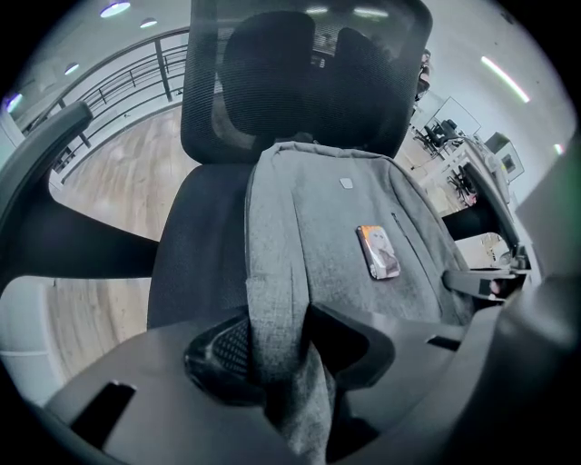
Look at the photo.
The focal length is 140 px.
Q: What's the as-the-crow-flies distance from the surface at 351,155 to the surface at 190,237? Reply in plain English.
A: About 0.304 meters.
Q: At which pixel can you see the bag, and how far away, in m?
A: 345,219, 0.153 meters
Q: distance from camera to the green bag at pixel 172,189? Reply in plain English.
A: I can't tell, because I don't see any green bag.
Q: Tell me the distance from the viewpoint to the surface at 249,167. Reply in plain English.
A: 0.225 meters from the camera.
